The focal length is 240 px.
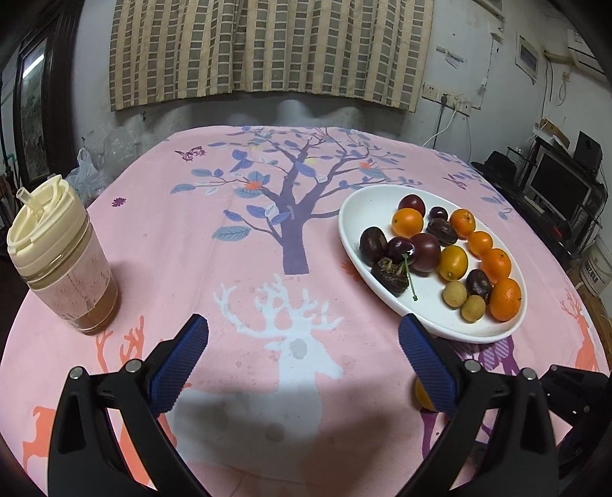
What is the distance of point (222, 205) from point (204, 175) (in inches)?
4.14

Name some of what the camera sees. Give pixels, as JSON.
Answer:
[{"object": "lidded cup", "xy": [57, 256]}, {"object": "yellow fruit", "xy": [421, 396]}, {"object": "monitor", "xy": [555, 187]}, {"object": "white plate", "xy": [352, 245]}]

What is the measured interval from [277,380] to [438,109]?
134.3cm

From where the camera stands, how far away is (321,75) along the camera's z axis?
753 mm

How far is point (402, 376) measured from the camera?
154 mm

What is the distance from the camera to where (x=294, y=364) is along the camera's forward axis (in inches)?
6.25

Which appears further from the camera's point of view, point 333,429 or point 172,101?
point 172,101

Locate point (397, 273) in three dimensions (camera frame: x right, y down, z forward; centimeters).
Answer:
(8.3, 2.0, 19.3)

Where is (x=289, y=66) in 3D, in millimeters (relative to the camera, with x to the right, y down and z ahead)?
(-55, -758, 746)

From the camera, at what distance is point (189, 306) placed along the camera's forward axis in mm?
181

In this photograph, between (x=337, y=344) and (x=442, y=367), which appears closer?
(x=442, y=367)

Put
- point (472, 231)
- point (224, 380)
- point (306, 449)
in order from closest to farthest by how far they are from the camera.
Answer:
point (306, 449) < point (224, 380) < point (472, 231)

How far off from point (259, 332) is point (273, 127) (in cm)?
57.4

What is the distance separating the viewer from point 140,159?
38.3cm

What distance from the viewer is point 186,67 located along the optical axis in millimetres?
616

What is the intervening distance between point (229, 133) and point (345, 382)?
1.911 feet

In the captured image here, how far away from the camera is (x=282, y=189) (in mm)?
337

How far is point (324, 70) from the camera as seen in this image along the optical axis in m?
0.741
